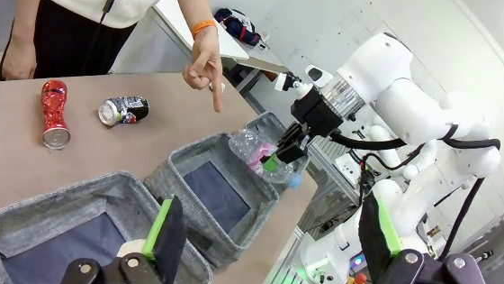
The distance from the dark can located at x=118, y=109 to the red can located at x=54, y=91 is 14.3 centimetres.
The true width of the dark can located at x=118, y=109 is 5.8 centimetres.
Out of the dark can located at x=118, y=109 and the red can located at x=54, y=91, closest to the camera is the red can.
